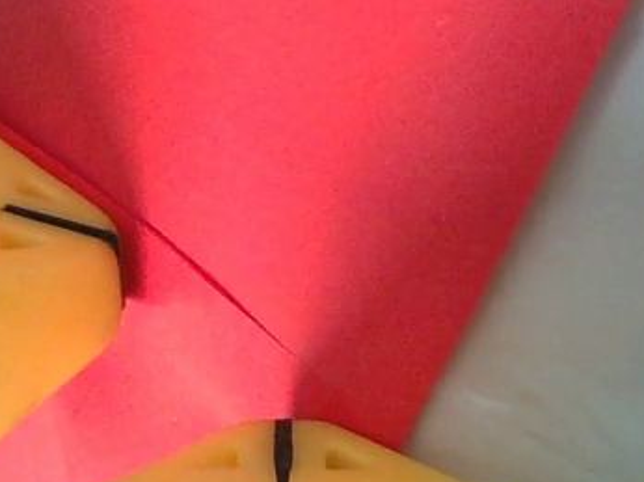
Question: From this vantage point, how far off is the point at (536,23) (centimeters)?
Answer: I'd estimate 6 cm.

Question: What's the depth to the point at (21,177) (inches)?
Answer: Looks like 4 in.

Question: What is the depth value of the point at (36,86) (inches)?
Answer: The point at (36,86) sits about 4 in away.

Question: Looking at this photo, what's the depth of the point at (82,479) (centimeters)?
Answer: About 13 cm.

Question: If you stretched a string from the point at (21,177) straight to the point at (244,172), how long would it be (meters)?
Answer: Roughly 0.04 m.

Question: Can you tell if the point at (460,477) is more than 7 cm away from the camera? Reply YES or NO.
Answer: YES

